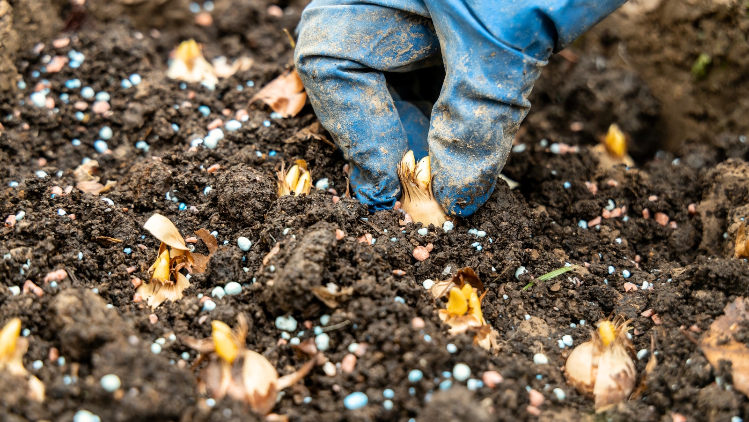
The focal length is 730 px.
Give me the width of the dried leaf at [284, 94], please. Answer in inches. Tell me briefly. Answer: The width of the dried leaf at [284, 94] is 0.6 inches.
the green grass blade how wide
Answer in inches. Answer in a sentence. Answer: The real-world width of the green grass blade is close to 0.1 inches.
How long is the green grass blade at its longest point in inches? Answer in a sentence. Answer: The estimate for the length of the green grass blade is 0.8 inches.
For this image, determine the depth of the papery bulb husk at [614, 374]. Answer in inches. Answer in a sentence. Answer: The camera sees the papery bulb husk at [614, 374] at a depth of 8.2 inches.
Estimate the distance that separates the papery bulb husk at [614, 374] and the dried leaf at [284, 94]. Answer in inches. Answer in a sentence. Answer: As the crow flies, the papery bulb husk at [614, 374] to the dried leaf at [284, 94] is 5.9 inches.
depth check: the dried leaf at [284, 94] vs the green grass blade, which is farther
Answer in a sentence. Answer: Depth comparison of the dried leaf at [284, 94] and the green grass blade: the farther is the dried leaf.
